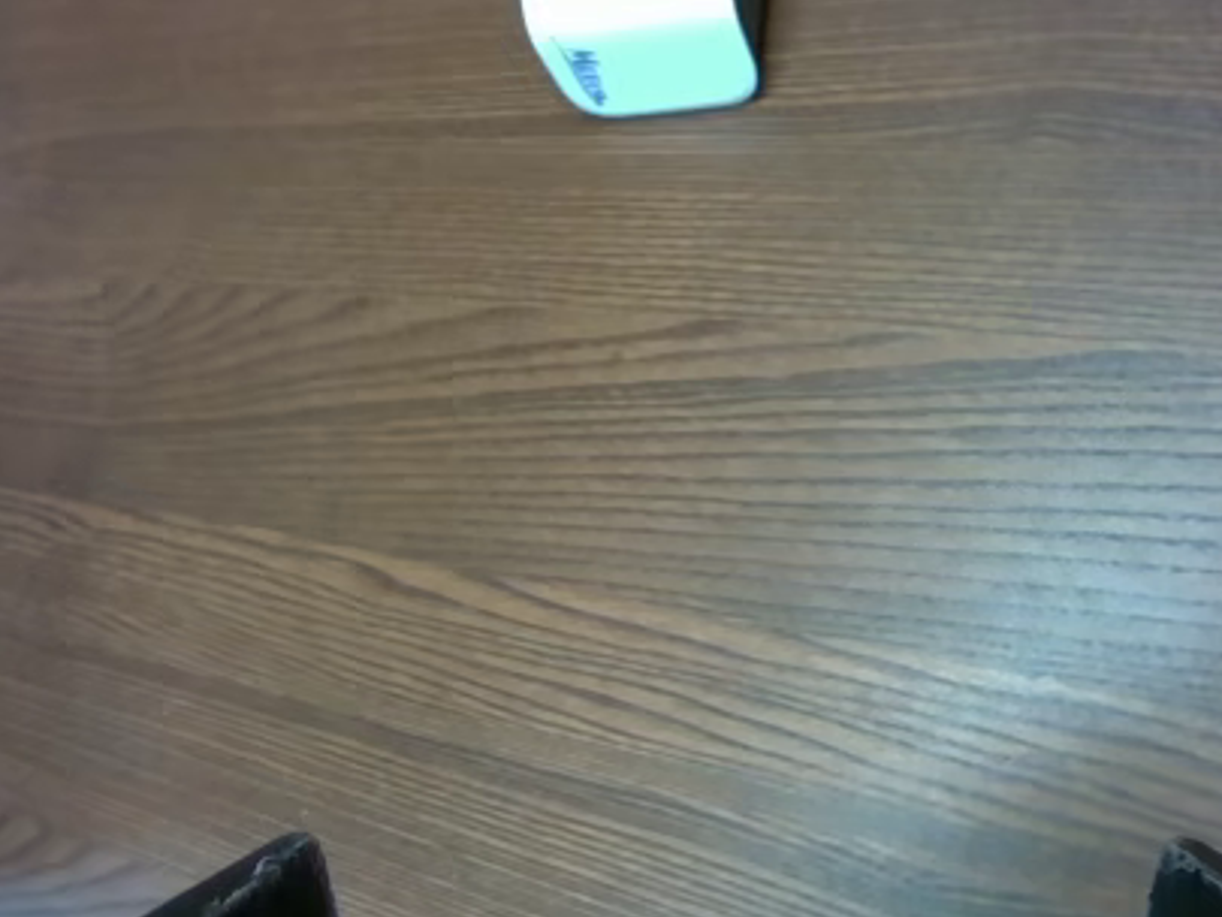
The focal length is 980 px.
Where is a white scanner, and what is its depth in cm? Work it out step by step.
Position in the image: (644, 52)
Opposite edges: (541, 55), (755, 55)
Size in pixels = 755 - 541 = 214 px
Real size ≈ 8.9 cm
Distance from the camera = focal length * real size / size in pixels = 980 * 8.9 / 214 = 40.8 cm
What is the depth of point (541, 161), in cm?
44.9
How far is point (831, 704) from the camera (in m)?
0.365
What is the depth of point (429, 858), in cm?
41.0
